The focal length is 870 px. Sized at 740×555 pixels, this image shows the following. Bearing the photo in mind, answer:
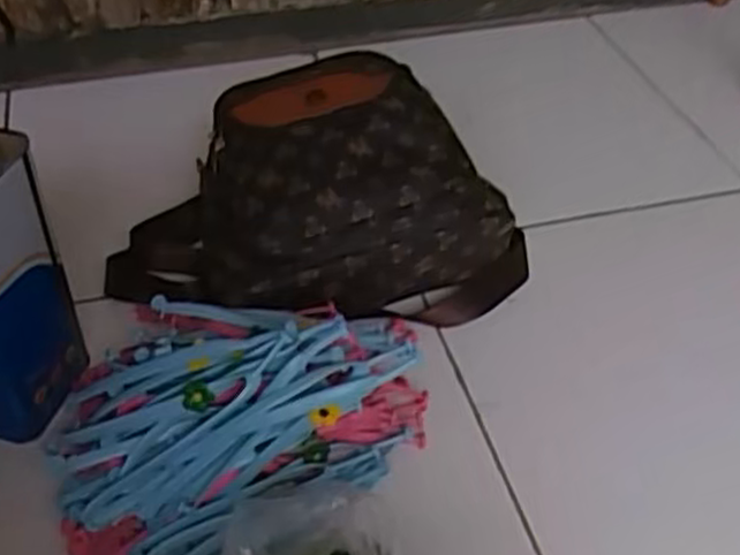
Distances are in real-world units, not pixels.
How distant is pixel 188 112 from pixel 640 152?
2.084 ft

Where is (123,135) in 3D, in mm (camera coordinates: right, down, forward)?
(-306, -177, 1054)

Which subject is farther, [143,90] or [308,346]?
[143,90]

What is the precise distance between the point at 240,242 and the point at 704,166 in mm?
789

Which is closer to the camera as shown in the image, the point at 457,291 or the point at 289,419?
the point at 289,419

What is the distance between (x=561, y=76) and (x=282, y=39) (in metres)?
0.386

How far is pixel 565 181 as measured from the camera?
1222 millimetres

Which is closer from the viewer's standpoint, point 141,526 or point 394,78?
point 141,526

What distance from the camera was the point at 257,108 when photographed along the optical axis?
0.788 meters

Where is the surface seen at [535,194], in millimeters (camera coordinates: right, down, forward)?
(232, -119, 1234)

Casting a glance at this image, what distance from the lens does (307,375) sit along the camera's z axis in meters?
0.613

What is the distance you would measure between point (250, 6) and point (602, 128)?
0.513m

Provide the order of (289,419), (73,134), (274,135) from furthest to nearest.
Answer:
1. (73,134)
2. (274,135)
3. (289,419)

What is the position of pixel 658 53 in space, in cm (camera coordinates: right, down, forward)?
(39.3, -30.7, 118.9)

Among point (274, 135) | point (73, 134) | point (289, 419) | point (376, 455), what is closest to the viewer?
point (289, 419)

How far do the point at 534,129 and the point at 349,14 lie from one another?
0.295 meters

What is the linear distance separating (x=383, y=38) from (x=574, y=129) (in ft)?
0.969

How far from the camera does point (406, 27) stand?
3.642ft

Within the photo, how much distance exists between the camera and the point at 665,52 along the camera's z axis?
3.901 ft

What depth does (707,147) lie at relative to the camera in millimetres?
1242

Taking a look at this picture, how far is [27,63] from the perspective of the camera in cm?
101.1

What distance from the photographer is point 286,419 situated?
613 mm

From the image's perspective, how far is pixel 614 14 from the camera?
1173mm
